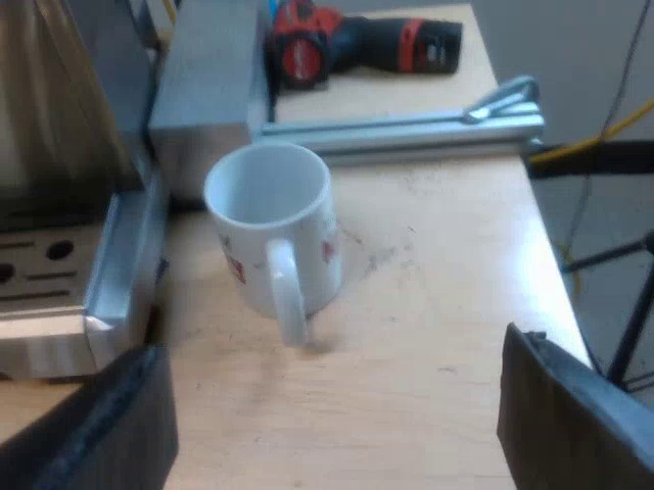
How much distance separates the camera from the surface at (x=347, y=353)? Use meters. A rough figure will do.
It's 0.42 m away.

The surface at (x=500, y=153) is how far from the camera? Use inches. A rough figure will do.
Maybe 21 in.

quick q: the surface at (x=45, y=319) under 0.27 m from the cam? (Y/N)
N.

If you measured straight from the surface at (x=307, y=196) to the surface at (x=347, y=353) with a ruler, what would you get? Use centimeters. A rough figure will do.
The distance is about 11 cm.

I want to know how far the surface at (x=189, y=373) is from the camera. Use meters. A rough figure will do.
The surface at (x=189, y=373) sits about 0.42 m away.

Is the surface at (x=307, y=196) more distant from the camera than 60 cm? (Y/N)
N.

